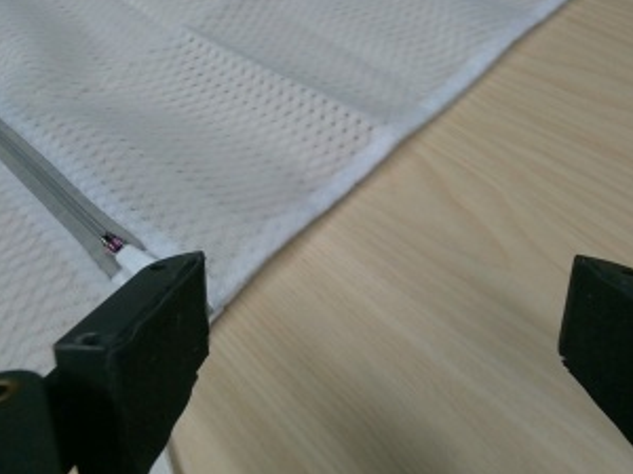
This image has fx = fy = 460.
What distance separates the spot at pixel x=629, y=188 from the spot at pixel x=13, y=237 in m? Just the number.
0.259

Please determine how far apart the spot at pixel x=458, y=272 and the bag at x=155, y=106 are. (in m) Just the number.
0.168

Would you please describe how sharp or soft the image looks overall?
Rather soft and slightly blurry

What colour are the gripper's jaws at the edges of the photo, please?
Black

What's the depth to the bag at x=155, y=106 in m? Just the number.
0.234

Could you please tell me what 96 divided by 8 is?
96 divided by 8 is 12.

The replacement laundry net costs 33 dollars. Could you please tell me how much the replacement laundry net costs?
33 dollars

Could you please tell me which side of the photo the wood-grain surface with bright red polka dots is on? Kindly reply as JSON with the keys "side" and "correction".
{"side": "right", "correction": "The wood-grain surface has no red polka dots; it is a plain light wood tone."}

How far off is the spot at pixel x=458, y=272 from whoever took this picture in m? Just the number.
0.172

